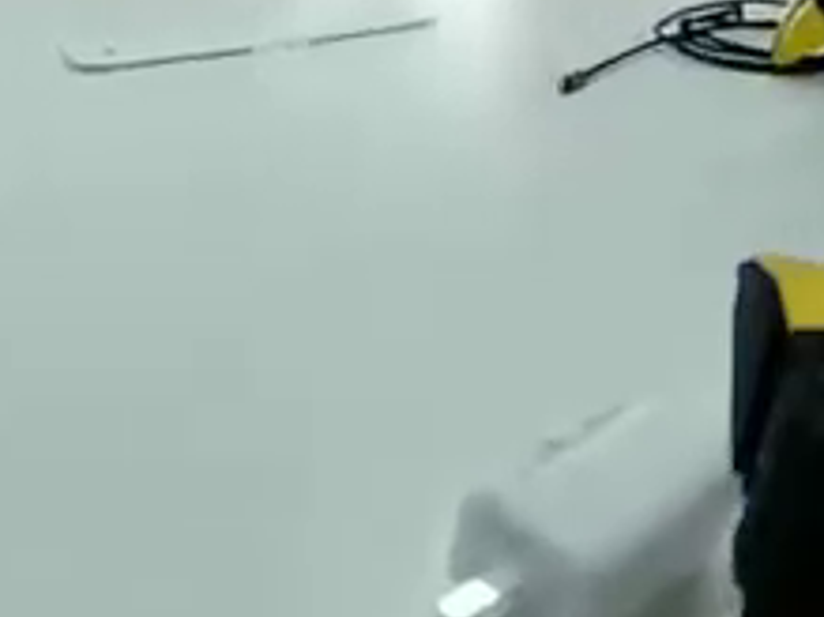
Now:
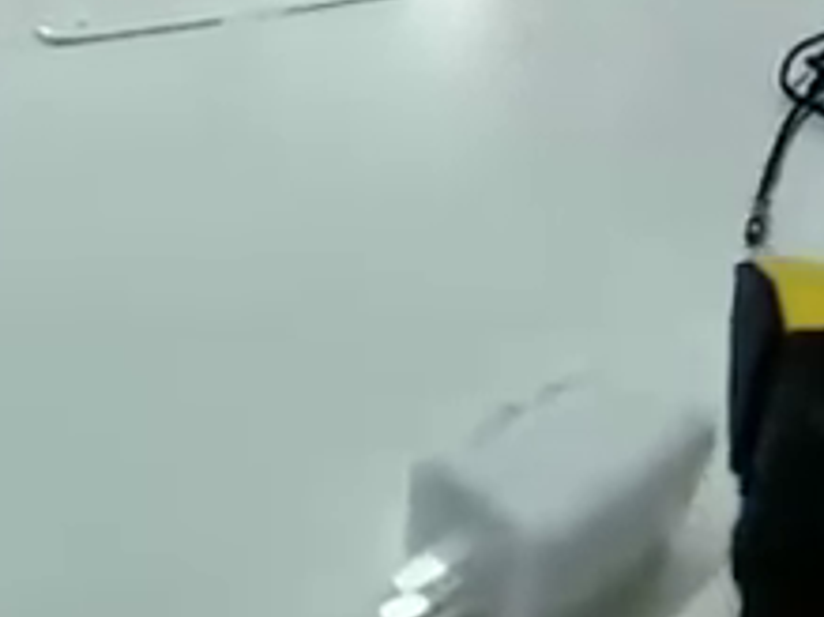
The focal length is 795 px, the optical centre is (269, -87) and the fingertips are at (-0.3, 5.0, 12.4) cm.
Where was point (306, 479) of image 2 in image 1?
[348, 508]
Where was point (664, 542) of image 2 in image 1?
[703, 569]
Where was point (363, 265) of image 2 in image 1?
[398, 298]
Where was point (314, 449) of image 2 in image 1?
[355, 479]
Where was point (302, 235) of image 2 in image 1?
[336, 267]
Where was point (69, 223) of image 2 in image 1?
[98, 252]
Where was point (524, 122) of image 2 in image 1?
[553, 154]
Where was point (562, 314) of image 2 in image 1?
[595, 345]
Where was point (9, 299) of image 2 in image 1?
[37, 326]
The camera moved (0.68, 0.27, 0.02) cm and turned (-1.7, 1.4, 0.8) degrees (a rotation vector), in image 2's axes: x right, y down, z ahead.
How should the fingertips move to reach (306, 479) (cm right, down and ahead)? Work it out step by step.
In image 1: (348, 508)
Lens distortion: too large to triangulate
Depth ≈ 14.4 cm
Right of the camera ≈ 0.8 cm
Down from the camera ≈ 12.6 cm
From the fingertips = (right, down, depth) - fingertips = (0.8, 12.6, 14.4) - (-0.3, 5.0, 12.4) = (1.1, 7.6, 2.0) cm
If I closed now, would that point be between the fingertips? no
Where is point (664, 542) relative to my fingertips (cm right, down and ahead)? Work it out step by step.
In image 1: (703, 569)
Lens distortion: too large to triangulate
Depth ≈ 9.8 cm
Right of the camera ≈ 7.4 cm
Down from the camera ≈ 11.7 cm
From the fingertips = (right, down, depth) - fingertips = (7.4, 11.7, 9.8) - (-0.3, 5.0, 12.4) = (7.7, 6.7, -2.6) cm
If I closed now, would that point be between the fingertips? no
